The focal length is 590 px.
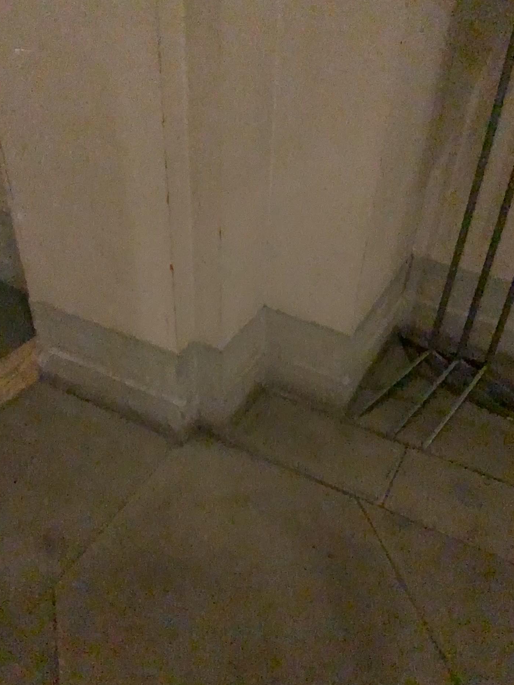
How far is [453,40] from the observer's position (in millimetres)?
1677

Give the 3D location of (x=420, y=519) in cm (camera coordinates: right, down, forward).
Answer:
(46, 49, 164)

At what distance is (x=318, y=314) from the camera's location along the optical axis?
1.76 m

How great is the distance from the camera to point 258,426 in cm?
192

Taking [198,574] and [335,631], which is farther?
[198,574]

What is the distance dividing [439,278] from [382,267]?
1.35 feet

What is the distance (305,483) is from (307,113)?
3.37 feet

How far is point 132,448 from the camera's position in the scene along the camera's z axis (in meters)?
1.83

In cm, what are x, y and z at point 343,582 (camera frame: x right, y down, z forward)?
(22, 61, 149)

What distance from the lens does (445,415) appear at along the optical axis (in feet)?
6.48

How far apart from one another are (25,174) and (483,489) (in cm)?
158

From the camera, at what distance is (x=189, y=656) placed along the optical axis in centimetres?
133

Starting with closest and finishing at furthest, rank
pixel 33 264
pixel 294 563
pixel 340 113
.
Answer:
pixel 340 113, pixel 294 563, pixel 33 264

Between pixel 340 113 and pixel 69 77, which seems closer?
pixel 69 77

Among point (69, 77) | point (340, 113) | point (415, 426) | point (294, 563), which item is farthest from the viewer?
point (415, 426)

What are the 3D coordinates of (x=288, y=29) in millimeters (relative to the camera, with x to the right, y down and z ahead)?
(73, -718, 1333)

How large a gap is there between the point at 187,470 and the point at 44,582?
49 cm

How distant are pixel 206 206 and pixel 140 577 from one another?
3.09 feet

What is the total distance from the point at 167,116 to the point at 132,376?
0.81m

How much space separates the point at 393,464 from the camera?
180cm

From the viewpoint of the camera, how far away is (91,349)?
1.83 m

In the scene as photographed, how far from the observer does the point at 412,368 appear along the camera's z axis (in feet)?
6.97

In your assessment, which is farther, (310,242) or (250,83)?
(310,242)
